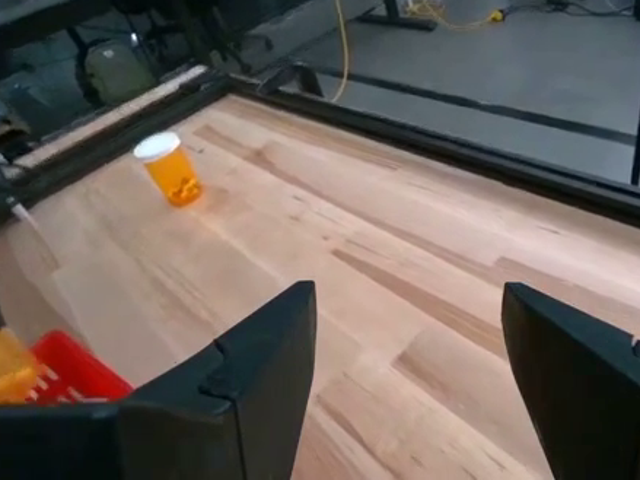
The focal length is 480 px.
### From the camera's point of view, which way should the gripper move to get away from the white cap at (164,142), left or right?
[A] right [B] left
[A] right

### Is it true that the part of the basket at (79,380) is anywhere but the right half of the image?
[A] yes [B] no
[A] yes

